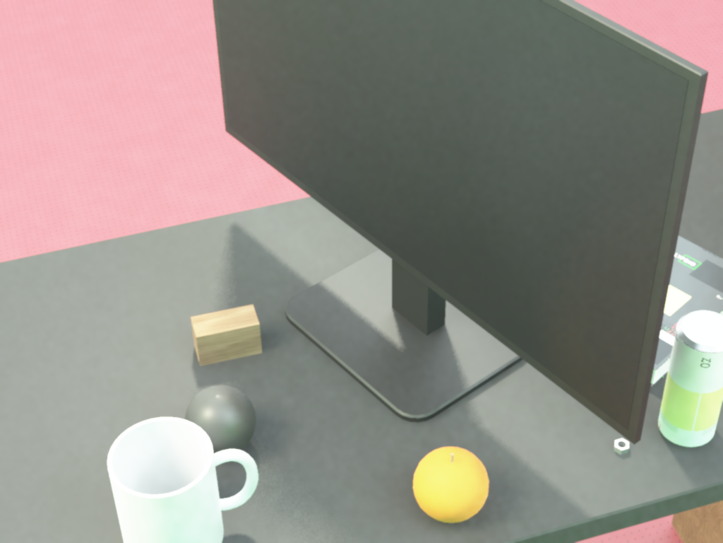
Tell me the distance from the viewpoint to the mug located at column 168, row 469. No need to be exact. roughly 120 cm
Tell me the distance from the viewpoint to the can located at column 694, row 380. No need to be exact. roughly 120 cm
Tell me the distance from the viewpoint to the block located at column 226, row 334. No need to be exact. roughly 134 cm
Tell me the distance from the viewpoint to the ball located at column 223, row 416. No need to be exact. roughly 122 cm
Tell me the distance from the viewpoint to pixel column 378, row 343. No need to be exact. roughly 136 cm
Tell me the distance from the viewpoint to pixel column 161, row 419. No need to be exact. roughly 116 cm
which one closer to camera, pixel column 94, row 184 or pixel column 608, row 396? pixel column 608, row 396
